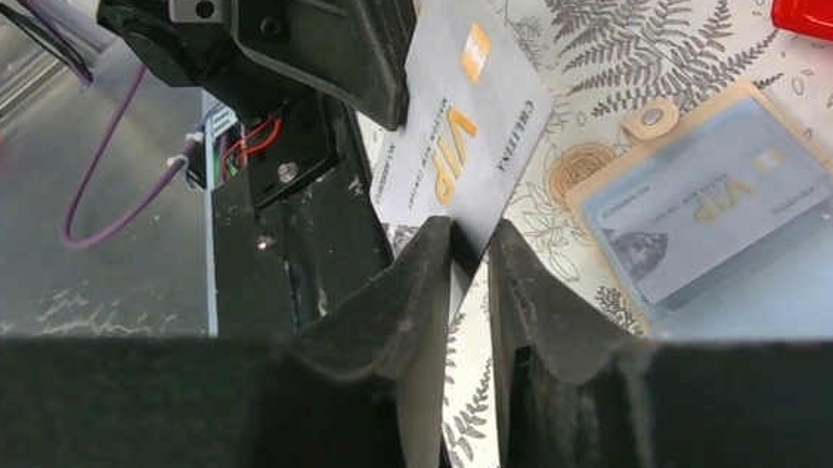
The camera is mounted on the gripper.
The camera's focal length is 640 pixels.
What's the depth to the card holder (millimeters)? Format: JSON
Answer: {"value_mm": 260}
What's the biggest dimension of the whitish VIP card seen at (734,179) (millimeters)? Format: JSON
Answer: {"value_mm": 94}
